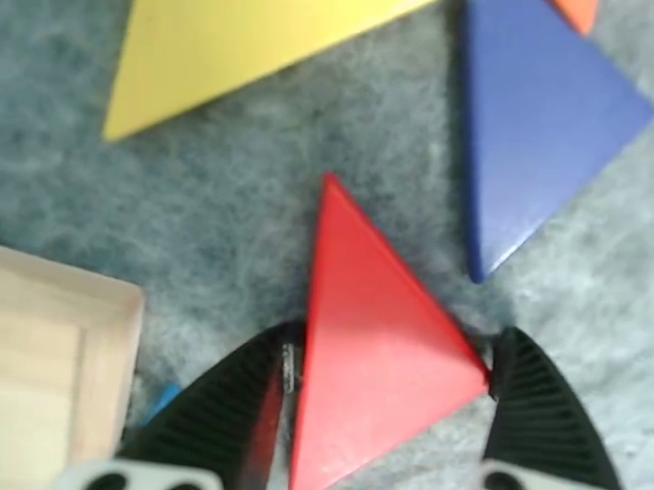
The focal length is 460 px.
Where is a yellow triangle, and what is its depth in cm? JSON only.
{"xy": [246, 46], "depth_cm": 8.4}
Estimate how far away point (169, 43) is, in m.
0.08
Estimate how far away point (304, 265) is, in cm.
11.0
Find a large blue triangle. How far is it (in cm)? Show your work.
Position in the image: (536, 113)
Edge pixels: (463, 142), (634, 137)
Size in pixels = √((634 − 463)² + (142 − 137)²) = 171 px
Physical size ≈ 3.2 cm
Depth = focal length × physical size / size in pixels = 460 × 3.2 / 171 = 8.6 cm
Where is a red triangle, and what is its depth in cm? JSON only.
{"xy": [373, 348], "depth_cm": 10.6}
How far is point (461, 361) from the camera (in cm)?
10.7
